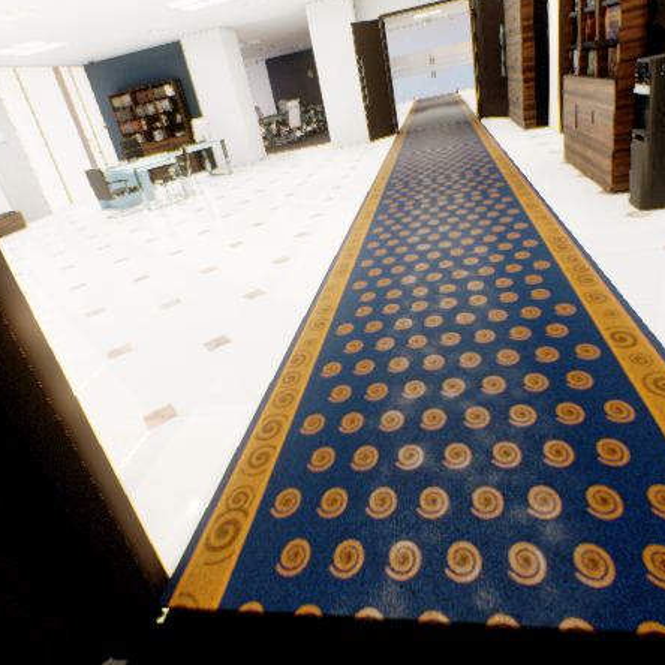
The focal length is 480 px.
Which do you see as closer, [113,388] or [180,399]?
[180,399]

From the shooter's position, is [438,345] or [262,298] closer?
[438,345]

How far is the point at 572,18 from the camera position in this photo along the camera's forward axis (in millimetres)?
4997

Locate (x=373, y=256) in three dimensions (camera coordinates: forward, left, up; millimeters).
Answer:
(4018, -350, 648)

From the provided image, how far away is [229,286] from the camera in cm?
410

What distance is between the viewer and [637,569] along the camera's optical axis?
53.4 inches

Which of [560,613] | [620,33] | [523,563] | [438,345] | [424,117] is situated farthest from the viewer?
[424,117]

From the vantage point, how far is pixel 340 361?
2644 millimetres

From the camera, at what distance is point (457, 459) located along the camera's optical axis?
1849 millimetres

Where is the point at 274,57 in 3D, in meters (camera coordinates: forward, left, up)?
(21.44, 2.65, 12.70)

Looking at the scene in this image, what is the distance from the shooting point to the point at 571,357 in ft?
7.39

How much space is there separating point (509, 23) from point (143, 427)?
31.1 feet

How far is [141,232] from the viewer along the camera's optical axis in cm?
689

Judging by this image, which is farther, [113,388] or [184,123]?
[184,123]

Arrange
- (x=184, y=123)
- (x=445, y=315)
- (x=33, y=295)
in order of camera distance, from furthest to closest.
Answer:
(x=184, y=123)
(x=33, y=295)
(x=445, y=315)

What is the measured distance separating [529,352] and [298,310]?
1604 mm

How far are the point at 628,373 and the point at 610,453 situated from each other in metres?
0.52

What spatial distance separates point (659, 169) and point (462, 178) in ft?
8.49

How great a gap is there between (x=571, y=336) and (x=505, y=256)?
1.20m

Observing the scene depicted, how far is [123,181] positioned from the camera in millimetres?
9081

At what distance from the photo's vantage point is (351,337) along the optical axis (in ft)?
9.38

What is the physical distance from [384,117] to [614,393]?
10.4 meters

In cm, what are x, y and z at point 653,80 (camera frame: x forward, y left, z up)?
(328, -229, 180)
